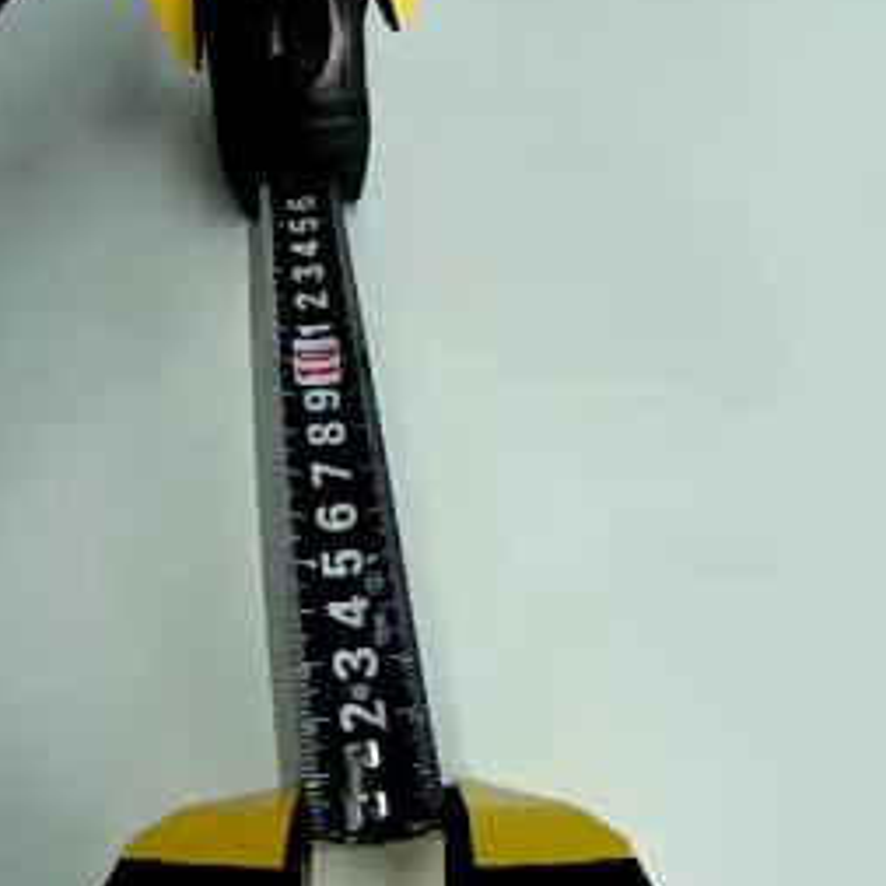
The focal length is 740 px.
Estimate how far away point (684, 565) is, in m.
0.15
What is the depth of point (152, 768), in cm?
12.8
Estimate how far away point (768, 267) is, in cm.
20.0
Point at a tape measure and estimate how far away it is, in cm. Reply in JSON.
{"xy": [365, 737], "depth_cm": 11.8}
